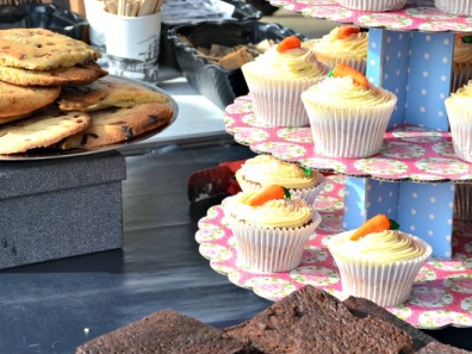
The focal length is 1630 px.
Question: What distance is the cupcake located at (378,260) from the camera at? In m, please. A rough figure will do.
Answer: 1.10m or so.

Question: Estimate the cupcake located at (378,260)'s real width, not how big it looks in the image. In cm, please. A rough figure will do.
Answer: I'd say 6cm.

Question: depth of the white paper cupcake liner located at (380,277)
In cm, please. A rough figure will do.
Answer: It's 111cm away.

